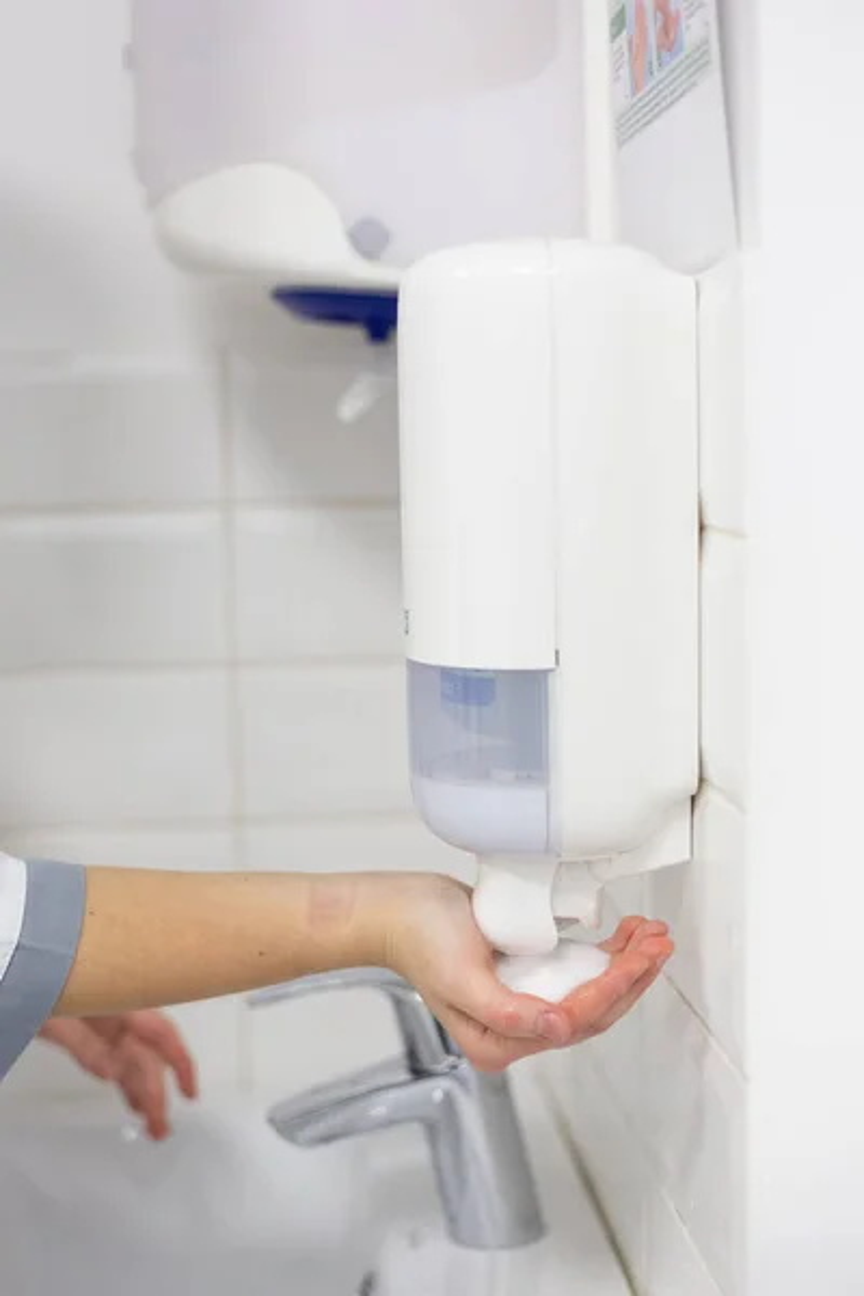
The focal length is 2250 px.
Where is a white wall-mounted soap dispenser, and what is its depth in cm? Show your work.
Pixel: (549, 571)
Opposite edges: (543, 240), (556, 940)
Size in the image = sqrt((556 - 543)^2 + (940 - 240)^2) = 700 px
True size: about 26.7 cm
Distance from the camera = focal length * true size / size in the image = 2250 * 26.7 / 700 = 85.8 cm
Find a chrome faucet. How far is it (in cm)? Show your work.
Pixel: (430, 1104)
Opposite edges: (288, 983), (543, 1230)
Size in the image = sqrt((543 - 288)^2 + (1230 - 983)^2) = 355 px
True size: about 17.1 cm
Distance from the camera = focal length * true size / size in the image = 2250 * 17.1 / 355 = 108.4 cm
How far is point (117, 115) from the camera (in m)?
1.219
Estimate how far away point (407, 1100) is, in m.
1.072
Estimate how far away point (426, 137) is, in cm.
101.4
